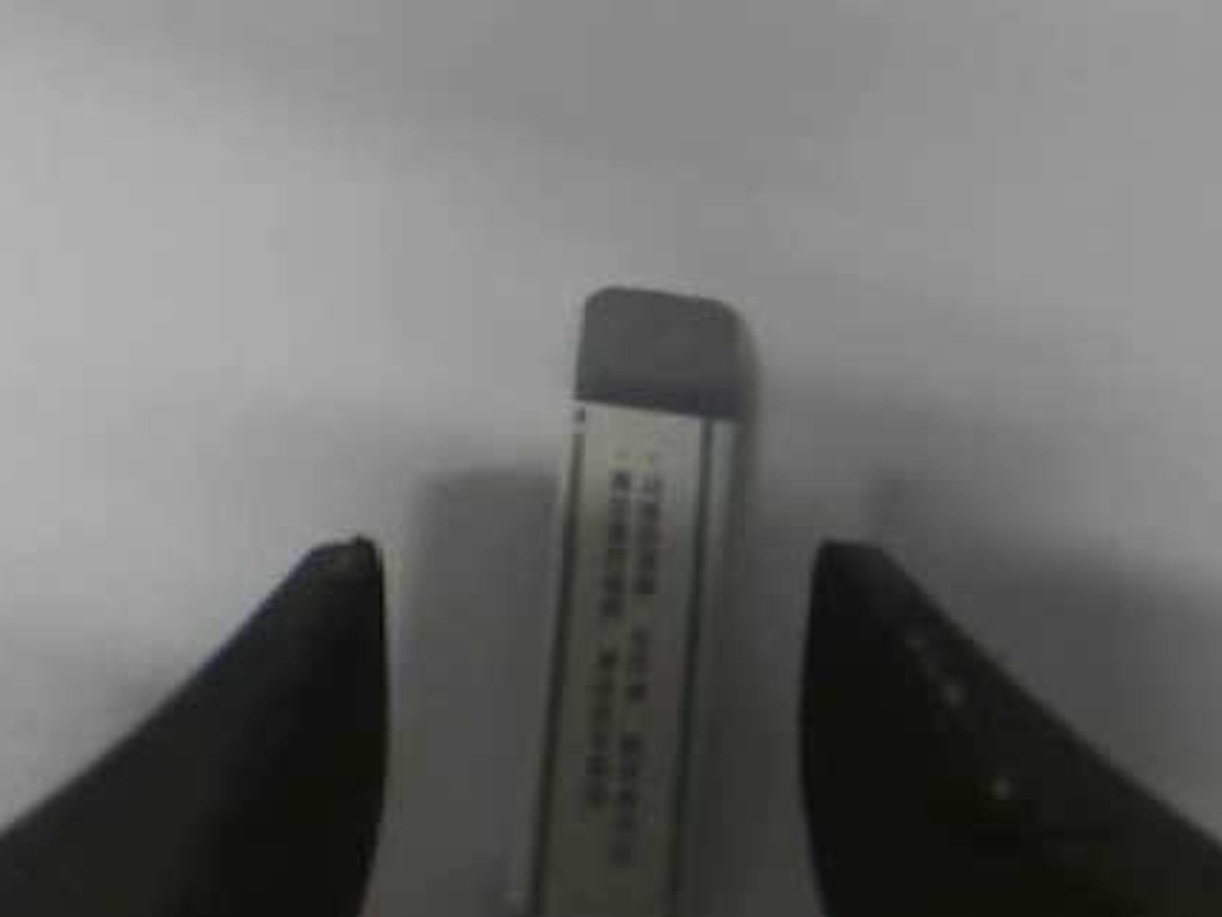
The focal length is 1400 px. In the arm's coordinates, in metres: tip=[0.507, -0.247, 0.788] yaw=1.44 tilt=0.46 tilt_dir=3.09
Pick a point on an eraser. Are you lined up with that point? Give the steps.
Eraser: at (635, 632)
Going straight down, the gripper lands at: (590, 627)
Gap right in the picture ≈ 0.004 m
Gap up in the picture ≈ 0.000 m
Picture right, in the arm's axes = (cos(yaw), sin(yaw)) = (cos(1.44), sin(1.44)) = (0.130, 0.991)
Picture up, in the arm's axes = (-sin(yaw), cos(yaw)) = (-0.991, 0.130)
Move = gap right × picture right + gap up × picture up = 0.004 × (0.130, 0.991) + 0.000 × (-0.991, 0.130) = (0.001, 0.004) m
New position = tip + move = (0.507, -0.247) + (0.001, 0.004) = (0.508, -0.243) m
Distance to move = √(0.001² + 0.004²) = 0.004 m
Lined up (within 0.02 m)? 0.004 < 0.02, so yes
